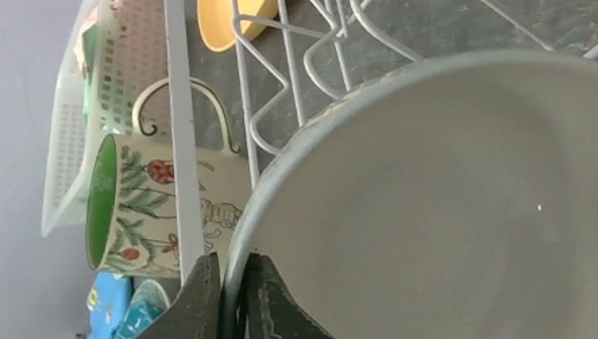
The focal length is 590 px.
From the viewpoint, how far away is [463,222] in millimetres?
174

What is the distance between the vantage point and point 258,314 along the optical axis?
0.331 feet

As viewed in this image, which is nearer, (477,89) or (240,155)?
(477,89)

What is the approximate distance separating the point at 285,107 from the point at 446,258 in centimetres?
26.1

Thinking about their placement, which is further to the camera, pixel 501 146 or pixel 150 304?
pixel 150 304

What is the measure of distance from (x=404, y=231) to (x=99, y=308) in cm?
72.9

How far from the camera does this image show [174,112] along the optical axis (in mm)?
264

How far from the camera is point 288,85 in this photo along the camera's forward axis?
1.353 ft

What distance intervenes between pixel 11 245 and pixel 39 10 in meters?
0.392

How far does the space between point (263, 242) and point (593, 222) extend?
0.091 meters

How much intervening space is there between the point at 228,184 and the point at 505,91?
0.971 feet

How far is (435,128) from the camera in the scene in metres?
0.158

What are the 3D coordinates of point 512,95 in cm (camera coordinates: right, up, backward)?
(5.2, 1.8, -15.0)

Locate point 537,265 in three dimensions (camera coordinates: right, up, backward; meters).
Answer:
(0.069, -0.028, -0.176)

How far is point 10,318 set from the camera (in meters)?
0.960

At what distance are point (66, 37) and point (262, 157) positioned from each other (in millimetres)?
645

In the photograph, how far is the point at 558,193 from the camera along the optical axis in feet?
0.551

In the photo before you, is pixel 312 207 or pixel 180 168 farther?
pixel 180 168

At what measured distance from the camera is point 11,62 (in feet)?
2.972

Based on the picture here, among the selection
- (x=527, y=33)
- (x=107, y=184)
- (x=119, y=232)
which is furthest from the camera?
(x=107, y=184)

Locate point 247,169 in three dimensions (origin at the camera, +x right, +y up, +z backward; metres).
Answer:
(-0.040, 0.000, -0.448)

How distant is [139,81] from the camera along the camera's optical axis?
1.972ft

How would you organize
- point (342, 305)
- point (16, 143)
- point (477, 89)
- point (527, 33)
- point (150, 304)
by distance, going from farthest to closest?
point (16, 143), point (150, 304), point (527, 33), point (342, 305), point (477, 89)
